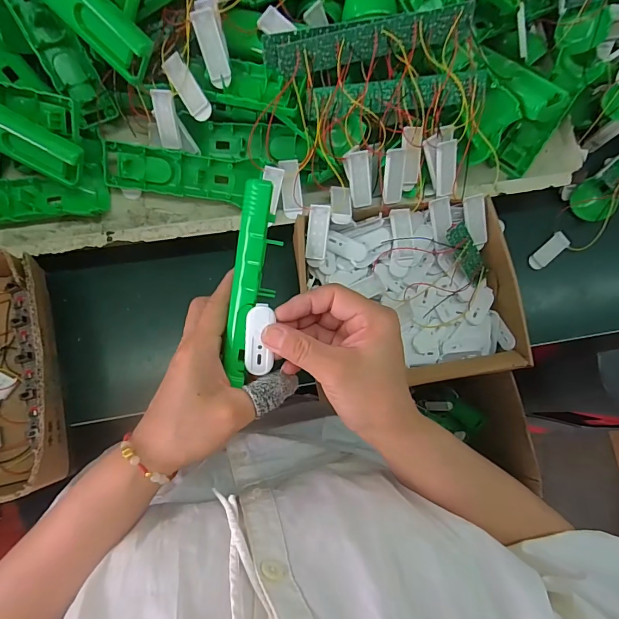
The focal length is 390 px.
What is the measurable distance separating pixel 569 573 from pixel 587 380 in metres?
0.52

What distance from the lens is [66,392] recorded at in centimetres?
37.8

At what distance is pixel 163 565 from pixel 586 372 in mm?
690

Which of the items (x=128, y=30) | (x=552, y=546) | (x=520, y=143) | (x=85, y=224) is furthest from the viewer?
(x=520, y=143)

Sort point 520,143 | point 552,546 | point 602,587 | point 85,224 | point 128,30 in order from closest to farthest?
point 602,587 → point 552,546 → point 128,30 → point 85,224 → point 520,143

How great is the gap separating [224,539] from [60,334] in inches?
11.28

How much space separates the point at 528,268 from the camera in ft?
1.55

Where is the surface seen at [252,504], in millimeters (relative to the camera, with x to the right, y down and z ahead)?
(-37, 127, 245)

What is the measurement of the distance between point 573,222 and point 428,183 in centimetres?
19.3

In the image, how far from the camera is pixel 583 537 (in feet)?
0.81

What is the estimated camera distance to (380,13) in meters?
0.36

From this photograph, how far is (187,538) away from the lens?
0.22 meters

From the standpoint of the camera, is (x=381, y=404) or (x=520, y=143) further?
(x=520, y=143)

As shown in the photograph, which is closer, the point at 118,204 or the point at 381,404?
the point at 381,404

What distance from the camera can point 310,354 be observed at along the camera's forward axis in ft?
0.81

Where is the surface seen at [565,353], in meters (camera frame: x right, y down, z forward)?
(0.426, 0.076, 0.661)

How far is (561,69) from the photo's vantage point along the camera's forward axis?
436mm

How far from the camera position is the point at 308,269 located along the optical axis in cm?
39.9

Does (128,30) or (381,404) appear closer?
(381,404)

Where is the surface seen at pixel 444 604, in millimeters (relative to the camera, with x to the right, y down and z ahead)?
(67, 147, 186)

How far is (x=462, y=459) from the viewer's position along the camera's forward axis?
0.27 m

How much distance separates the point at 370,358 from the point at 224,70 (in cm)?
29.2

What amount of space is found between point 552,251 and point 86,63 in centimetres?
52.6
